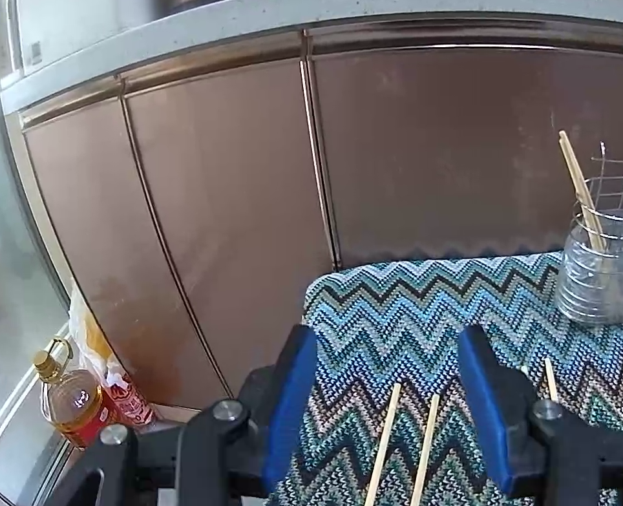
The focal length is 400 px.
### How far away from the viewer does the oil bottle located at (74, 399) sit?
65.4 cm

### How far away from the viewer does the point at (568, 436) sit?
6.1 cm

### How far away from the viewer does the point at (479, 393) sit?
8.8 cm

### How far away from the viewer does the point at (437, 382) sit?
31.9 cm

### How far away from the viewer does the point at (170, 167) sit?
50.1 cm

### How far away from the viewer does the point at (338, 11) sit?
35.0 cm

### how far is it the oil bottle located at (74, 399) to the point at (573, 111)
94.3 cm

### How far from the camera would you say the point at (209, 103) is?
44.2 cm

